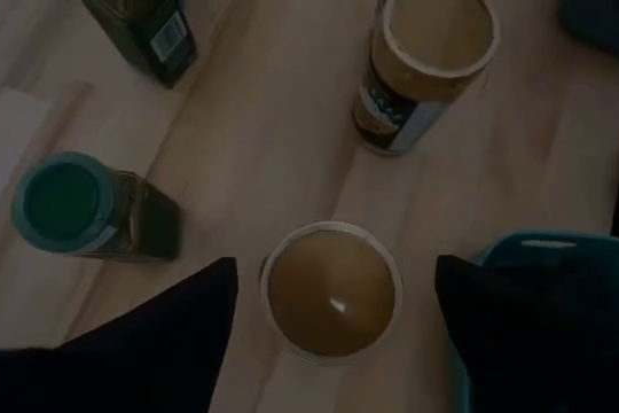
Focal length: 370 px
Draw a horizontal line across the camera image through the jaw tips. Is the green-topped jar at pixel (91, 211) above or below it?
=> In the camera image, the green-topped jar at pixel (91, 211) is above the jaw tips.
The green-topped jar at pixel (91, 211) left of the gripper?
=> yes
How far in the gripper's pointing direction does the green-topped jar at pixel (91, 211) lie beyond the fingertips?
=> The green-topped jar at pixel (91, 211): 53 mm.
